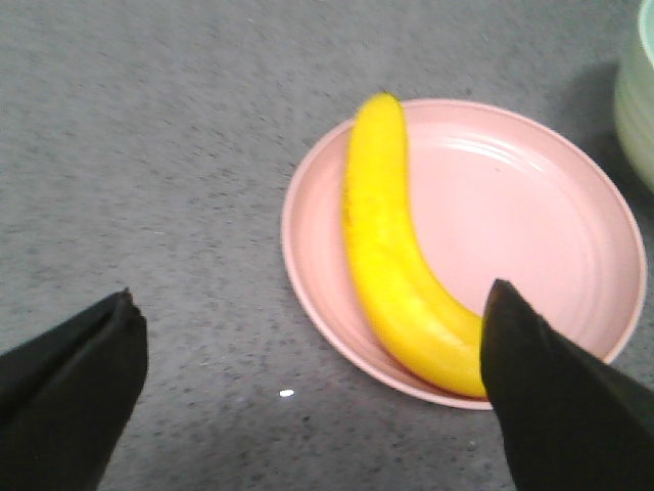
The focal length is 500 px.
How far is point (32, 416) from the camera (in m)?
0.067
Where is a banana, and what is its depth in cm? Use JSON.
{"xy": [423, 326], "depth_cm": 22.6}
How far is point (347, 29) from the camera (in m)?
0.411
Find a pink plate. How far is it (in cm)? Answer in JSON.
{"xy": [512, 205], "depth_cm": 30.8}
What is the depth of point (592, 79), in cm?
38.2
